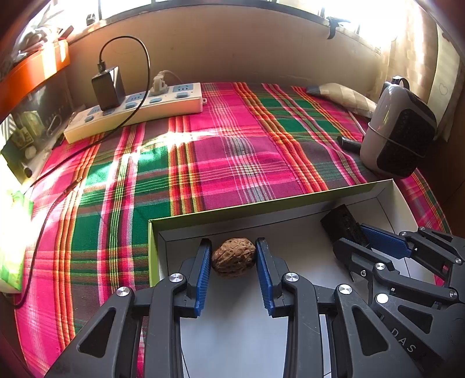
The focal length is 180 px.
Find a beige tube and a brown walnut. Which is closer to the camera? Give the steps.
Beige tube: pixel (340, 96), depth ≈ 29.9 cm
Brown walnut: pixel (234, 257), depth ≈ 10.1 cm
Comparison: 10.1 < 29.9
Closer: brown walnut
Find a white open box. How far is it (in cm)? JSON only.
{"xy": [263, 206], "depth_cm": 12.2}
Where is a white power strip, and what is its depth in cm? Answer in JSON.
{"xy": [134, 107], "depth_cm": 21.3}
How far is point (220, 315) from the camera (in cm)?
10.3
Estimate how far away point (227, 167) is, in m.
0.179
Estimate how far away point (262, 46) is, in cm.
31.4
